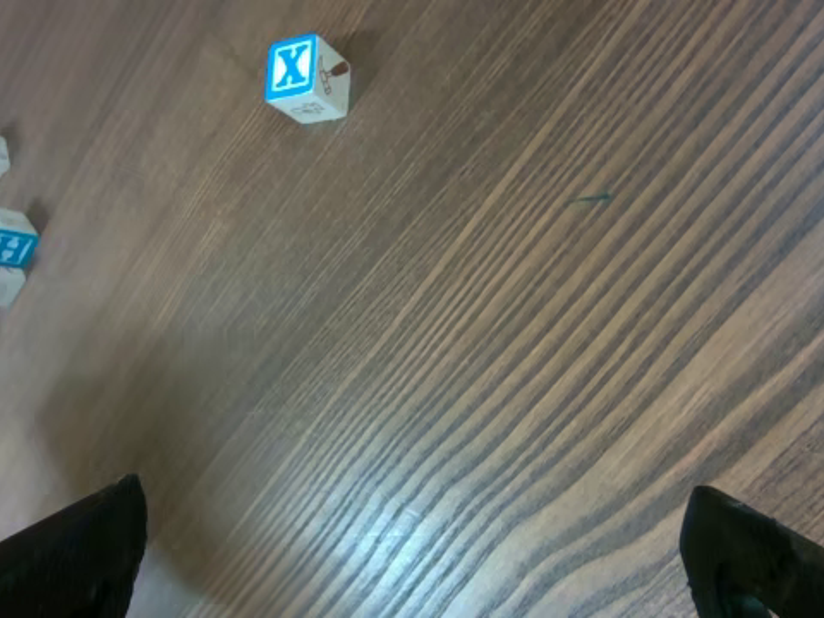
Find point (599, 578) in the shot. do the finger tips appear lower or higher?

higher

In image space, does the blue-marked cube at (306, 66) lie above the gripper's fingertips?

yes

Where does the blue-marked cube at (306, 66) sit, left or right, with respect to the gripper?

left

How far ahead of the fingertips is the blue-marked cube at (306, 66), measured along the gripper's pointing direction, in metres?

0.214m

